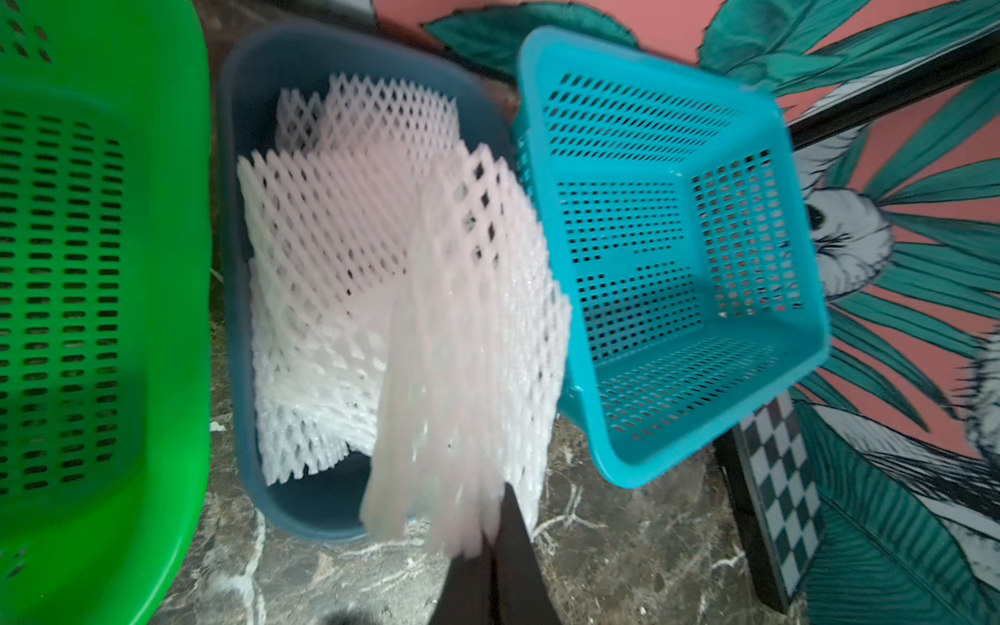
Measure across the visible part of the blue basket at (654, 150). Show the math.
True size ≈ 26.6 cm
Edges: (642, 53), (707, 443)
Size in the image = √((707 − 642)² + (443 − 53)²) = 395 px
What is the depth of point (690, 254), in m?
0.44
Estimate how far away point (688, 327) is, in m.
0.42
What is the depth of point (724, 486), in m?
0.42
